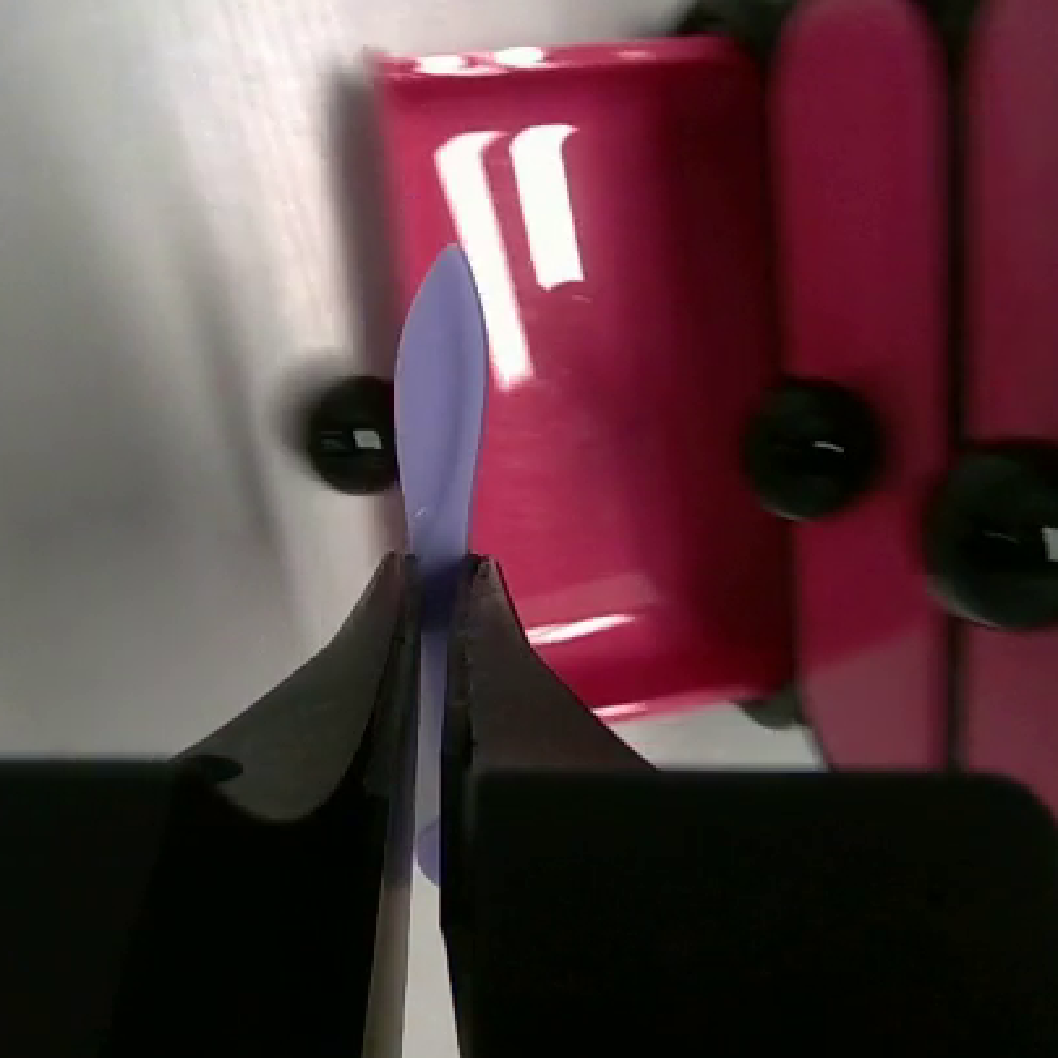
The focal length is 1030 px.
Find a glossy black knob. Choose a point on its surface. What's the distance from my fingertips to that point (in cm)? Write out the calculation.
Where the fingertips would meet: at (445, 579), depth ≈ 14.9 cm
Glossy black knob: at (1025, 529), depth ≈ 15.6 cm
Forward = object depth − fingertip depth = 15.6 − 14.9 = 0.7 cm
Right of the fingertips ≈ 8.9 cm
Down from the fingertips ≈ -0.7 cm
Total distance = √(forward² + right² + down²) = √(0.7² + 8.9² + (-0.7)²) = 9.0 cm
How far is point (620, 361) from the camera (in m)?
0.28
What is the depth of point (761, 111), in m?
0.23
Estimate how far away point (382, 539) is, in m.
0.29
